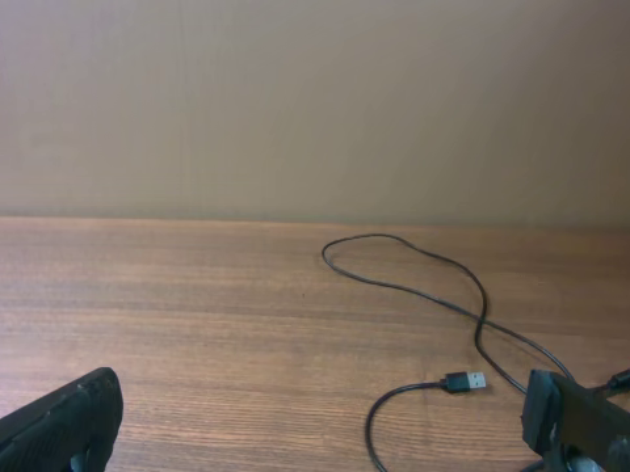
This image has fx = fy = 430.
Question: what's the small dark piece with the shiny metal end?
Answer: a usb plug

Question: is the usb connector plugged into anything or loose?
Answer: loose, not plugged in

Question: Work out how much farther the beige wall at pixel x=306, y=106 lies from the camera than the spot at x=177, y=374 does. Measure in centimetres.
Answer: 22.3 centimeters

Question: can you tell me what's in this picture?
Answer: a black usb cable lies on a brown wood-grain surface in front of a plain beige wall, with dark gripper fingers at the lower edges.

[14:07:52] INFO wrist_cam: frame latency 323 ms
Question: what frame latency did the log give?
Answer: the log gave a frame latency of 323 ms.

